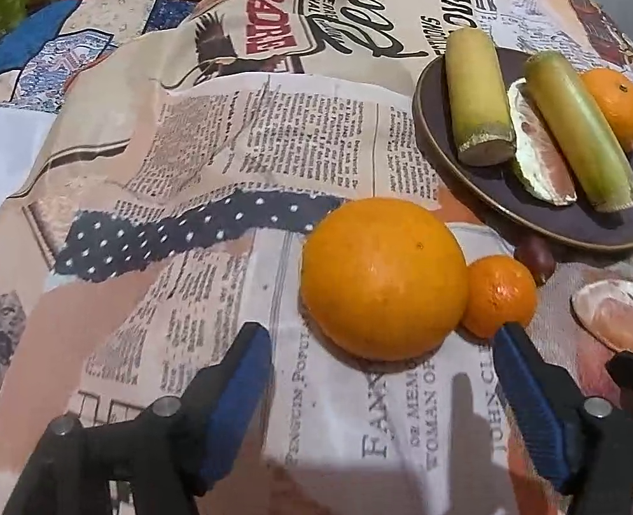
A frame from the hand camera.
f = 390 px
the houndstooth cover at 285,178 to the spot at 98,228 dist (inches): no houndstooth cover in this image
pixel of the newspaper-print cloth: 256,136
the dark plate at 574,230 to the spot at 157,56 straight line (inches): 12
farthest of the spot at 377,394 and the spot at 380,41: spot at 380,41
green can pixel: not visible
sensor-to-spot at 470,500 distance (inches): 5
